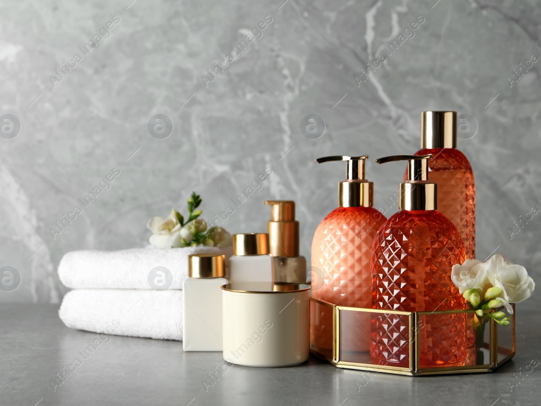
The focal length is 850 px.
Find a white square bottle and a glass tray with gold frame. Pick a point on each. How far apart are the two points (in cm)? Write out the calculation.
White square bottle: at (203, 302), depth ≈ 82.9 cm
Glass tray with gold frame: at (355, 339), depth ≈ 78.4 cm
Offset across the image ≈ 14.5 cm
Depth offset = 82.9 - 78.4 = 4.5 cm
Distance = √(offset across the image² + depth offset²) = √(14.5² + 4.5²) = 15.2 cm
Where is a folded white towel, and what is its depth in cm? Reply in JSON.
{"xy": [130, 266], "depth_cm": 89.6}
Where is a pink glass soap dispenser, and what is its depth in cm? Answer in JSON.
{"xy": [346, 257], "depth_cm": 81.1}
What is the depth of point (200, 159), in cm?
110.6
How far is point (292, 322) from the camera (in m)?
0.78
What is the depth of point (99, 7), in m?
1.11
